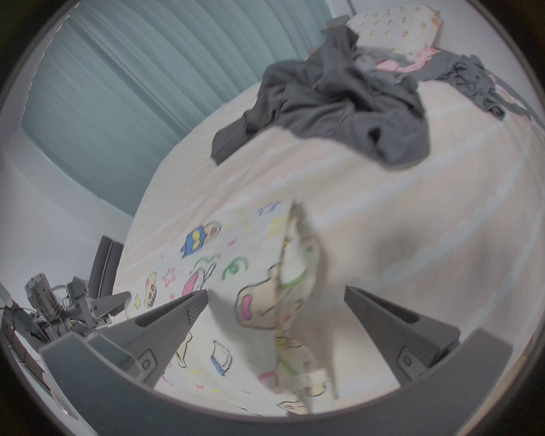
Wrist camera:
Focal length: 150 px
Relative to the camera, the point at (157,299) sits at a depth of 12.4 cm.
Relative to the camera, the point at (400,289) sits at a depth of 8.7 cm.
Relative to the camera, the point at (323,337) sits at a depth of 9.8 cm.
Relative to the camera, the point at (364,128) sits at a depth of 13.5 cm.
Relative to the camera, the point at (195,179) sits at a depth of 37.8 cm.
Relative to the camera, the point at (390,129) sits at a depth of 11.6 cm.
